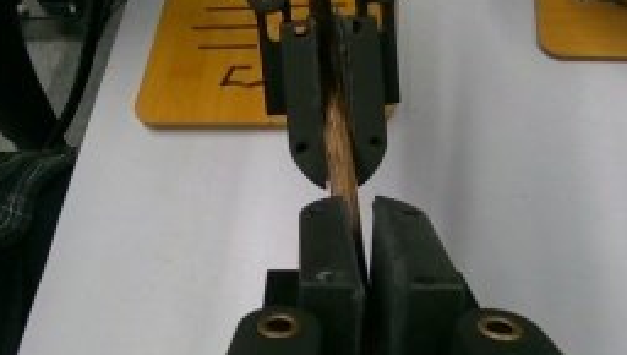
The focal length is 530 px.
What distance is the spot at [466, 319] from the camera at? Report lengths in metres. 0.067 m
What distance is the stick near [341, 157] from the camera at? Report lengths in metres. 0.128 m
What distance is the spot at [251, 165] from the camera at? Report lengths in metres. 0.274 m
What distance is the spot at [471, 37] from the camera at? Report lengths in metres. 0.300 m
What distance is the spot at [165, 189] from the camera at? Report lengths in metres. 0.273 m
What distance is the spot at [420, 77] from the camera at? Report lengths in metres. 0.291 m
